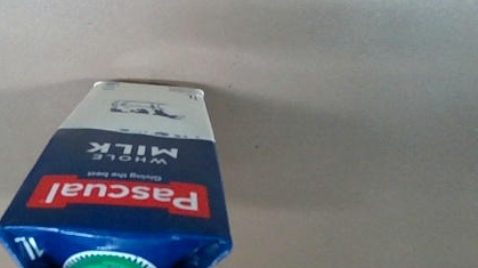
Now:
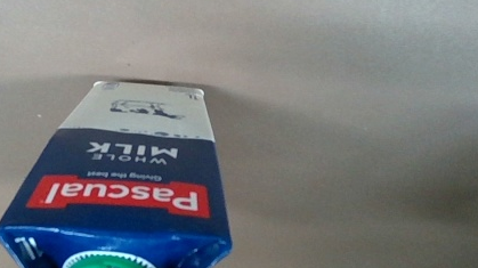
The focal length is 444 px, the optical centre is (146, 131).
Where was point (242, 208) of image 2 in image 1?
[349, 219]
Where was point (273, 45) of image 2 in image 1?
[377, 53]
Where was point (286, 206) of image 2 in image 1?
[395, 214]
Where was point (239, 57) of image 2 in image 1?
[342, 69]
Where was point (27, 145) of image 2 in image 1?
hidden
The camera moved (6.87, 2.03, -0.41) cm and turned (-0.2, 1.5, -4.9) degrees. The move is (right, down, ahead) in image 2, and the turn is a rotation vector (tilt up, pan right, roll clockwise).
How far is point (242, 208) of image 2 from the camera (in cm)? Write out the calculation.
In image 1: (349, 219)
Lens distortion: small
With the camera's turn undone = (349, 219) rotated by (0.2, -1.5, 4.9) degrees = (327, 233)
Parallax in x = 327 - 242 = 85 px
Pixels from centre = 327 - 146 = 181 px
Depth = (focal length * move right - pixels from centre * move ahead) / parallax = (444 * 6.87 - 181 * (-0.41)) / 85 = (3050.28 - (-74.21)) / 85 = 3124.49 / 85 = 36.8 cm
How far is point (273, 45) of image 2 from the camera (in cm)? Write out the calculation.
In image 1: (377, 53)
Lens distortion: small
With the camera's turn undone = (377, 53) rotated by (0.2, -1.5, 4.9) degrees = (368, 72)
Parallax in x = 368 - 273 = 95 px
Pixels from centre = 368 - 146 = 222 px
Depth = (focal length * move right - pixels from centre * move ahead) / parallax = (444 * 6.87 - 222 * (-0.41)) / 95 = (3050.28 - (-91.02)) / 95 = 3141.3 / 95 = 33.1 cm
